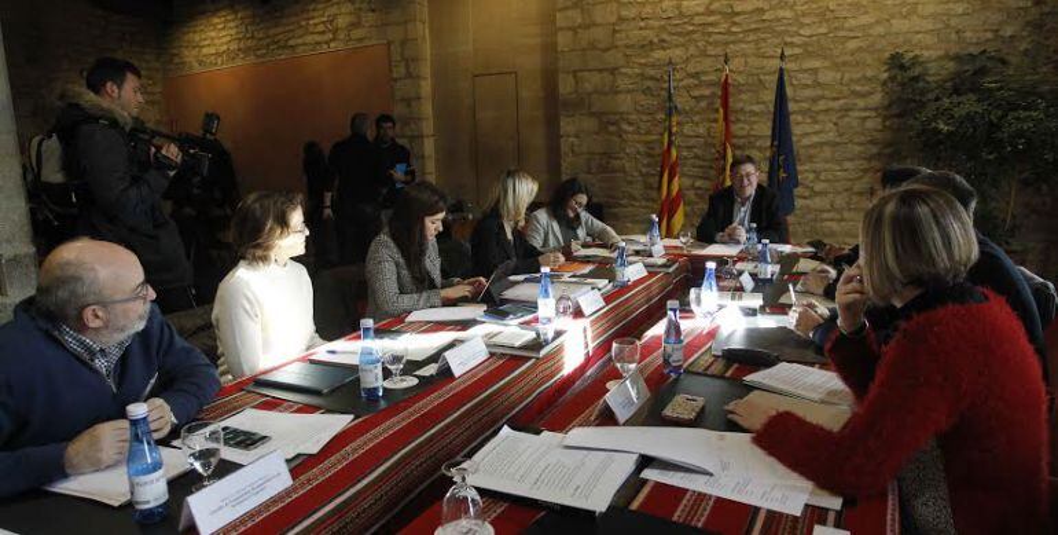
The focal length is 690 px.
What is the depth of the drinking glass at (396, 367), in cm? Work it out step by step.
Edge pixels: (394, 340), (394, 389)
Physical size ≈ 14.2 cm
Apparent size = 389 − 340 = 49 px
Depth = focal length × physical size / apparent size = 690 × 14.2 / 49 = 200.0 cm
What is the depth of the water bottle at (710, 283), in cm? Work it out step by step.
Edge pixels: (709, 260), (709, 312)
Physical size ≈ 19.7 cm
Apparent size = 312 − 260 = 52 px
Depth = focal length × physical size / apparent size = 690 × 19.7 / 52 = 261.4 cm
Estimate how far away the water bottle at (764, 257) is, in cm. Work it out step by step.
Edge pixels: (765, 239), (765, 280)
Physical size ≈ 20.6 cm
Apparent size = 280 − 239 = 41 px
Depth = focal length × physical size / apparent size = 690 × 20.6 / 41 = 346.7 cm
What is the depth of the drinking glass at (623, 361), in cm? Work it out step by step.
Edge pixels: (623, 337), (623, 379)
Physical size ≈ 12.0 cm
Apparent size = 379 − 337 = 42 px
Depth = focal length × physical size / apparent size = 690 × 12.0 / 42 = 197.1 cm
